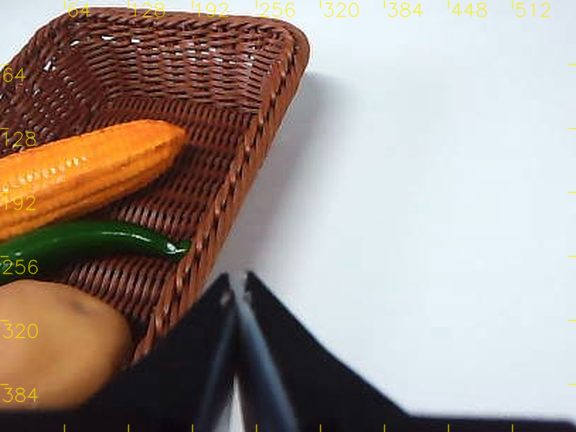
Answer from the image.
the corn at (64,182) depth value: 0.342 m
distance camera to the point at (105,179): 0.351 m
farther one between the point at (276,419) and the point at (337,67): the point at (337,67)
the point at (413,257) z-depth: 0.360 m
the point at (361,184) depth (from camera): 0.398 m
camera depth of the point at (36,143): 0.406 m
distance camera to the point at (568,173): 0.383 m
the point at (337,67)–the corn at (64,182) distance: 0.225 m
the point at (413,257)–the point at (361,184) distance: 0.061 m
